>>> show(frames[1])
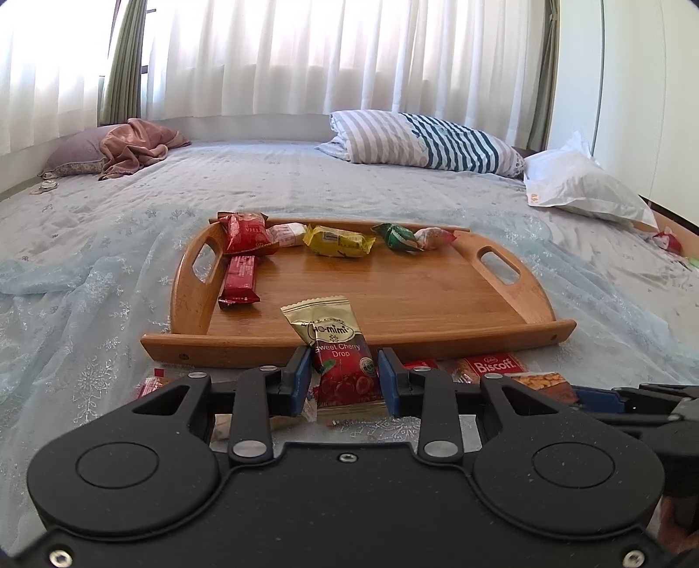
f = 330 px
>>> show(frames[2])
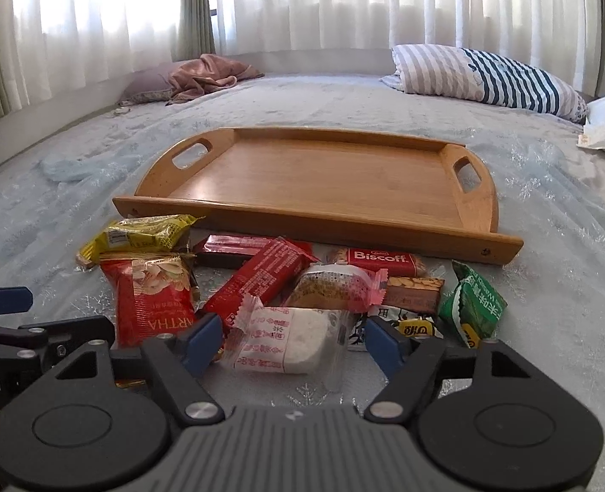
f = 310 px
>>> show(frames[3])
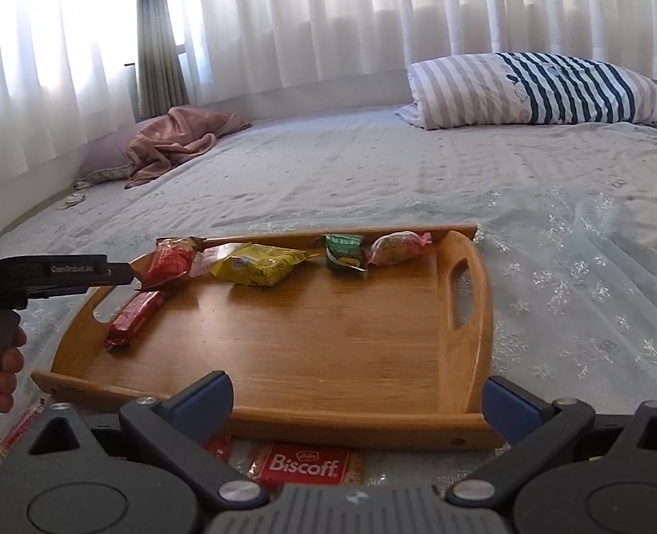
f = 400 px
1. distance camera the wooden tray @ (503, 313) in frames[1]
30.5 cm.
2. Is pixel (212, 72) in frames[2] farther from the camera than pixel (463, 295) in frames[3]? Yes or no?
Yes.
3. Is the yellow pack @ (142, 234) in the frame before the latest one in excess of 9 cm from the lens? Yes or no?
Yes.
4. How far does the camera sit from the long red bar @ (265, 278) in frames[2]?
18.8 cm.
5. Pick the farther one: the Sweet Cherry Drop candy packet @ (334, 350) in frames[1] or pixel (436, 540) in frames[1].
The Sweet Cherry Drop candy packet @ (334, 350) in frames[1].
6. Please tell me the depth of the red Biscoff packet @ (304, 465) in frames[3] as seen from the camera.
19.9 cm.
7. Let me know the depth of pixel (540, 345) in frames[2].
15.0 cm.
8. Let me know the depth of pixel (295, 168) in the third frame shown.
80.8 cm.
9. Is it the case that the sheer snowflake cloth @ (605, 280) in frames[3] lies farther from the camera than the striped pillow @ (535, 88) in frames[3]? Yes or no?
No.
